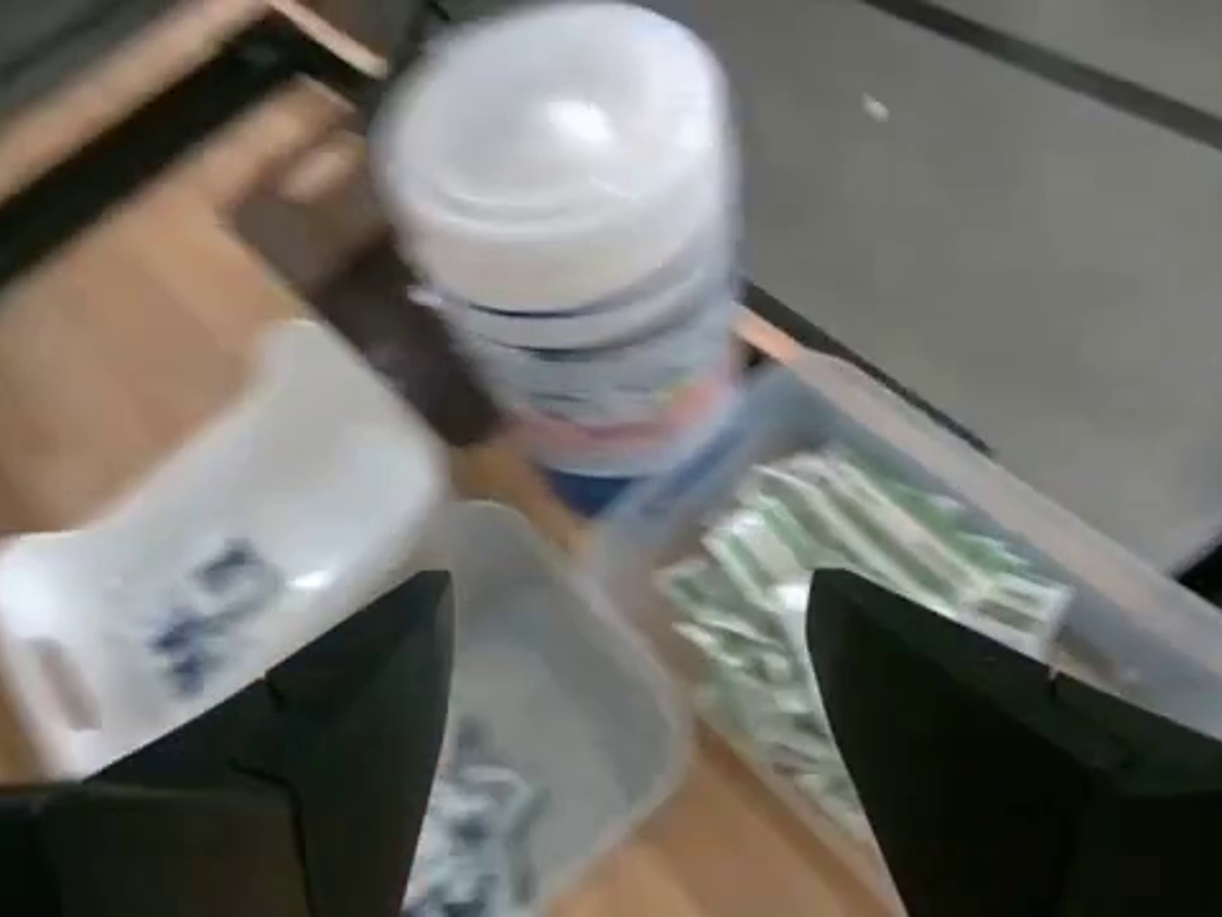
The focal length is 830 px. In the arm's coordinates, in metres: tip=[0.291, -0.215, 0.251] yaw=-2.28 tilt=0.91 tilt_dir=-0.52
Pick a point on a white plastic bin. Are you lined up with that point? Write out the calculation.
White plastic bin: at (1169, 653)
Going straight down, the gripper lands at: (744, 828)
Error right in the image: about 0.156 m
Error up in the image: about 0.048 m
Image right, in the arm's axes = (cos(yaw), sin(yaw)) = (cos(-2.28), sin(-2.28)) = (-0.651, -0.759)
Image up, in the arm's axes = (-sin(yaw), cos(yaw)) = (0.759, -0.651)
Move = error right * image right + error up * image up = 0.156 * (-0.651, -0.759) + 0.048 * (0.759, -0.651) = (-0.065, -0.150) m
New position = tip + move = (0.291, -0.215) + (-0.065, -0.150) = (0.226, -0.365) m
Distance to move = sqrt((-0.065)^2 + (-0.150)^2) = 0.163 m
Lined up (within 0.02 m)? 0.163 >= 0.02, so no
